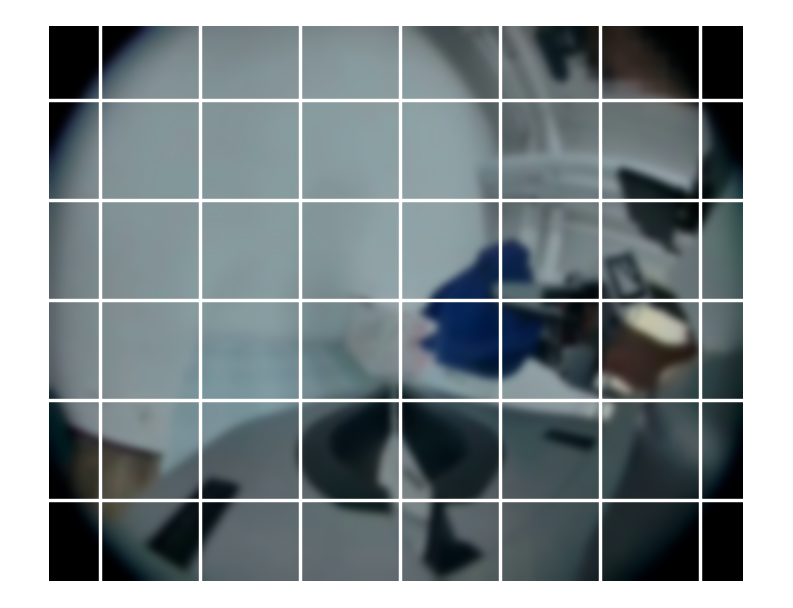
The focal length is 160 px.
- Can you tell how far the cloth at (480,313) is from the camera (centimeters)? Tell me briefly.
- Looks like 16.7 centimeters.
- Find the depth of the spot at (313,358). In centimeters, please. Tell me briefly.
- About 46.4 centimeters.
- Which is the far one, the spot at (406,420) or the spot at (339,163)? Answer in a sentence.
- The spot at (339,163) lies farther out.
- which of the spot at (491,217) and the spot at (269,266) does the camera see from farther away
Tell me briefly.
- the spot at (491,217)
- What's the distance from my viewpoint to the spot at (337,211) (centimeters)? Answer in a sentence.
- It's about 47.7 centimeters away.
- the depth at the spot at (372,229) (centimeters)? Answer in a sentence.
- I'd say 57.4 centimeters.
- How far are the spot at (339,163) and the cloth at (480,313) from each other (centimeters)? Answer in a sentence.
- I get 60.1 centimeters.
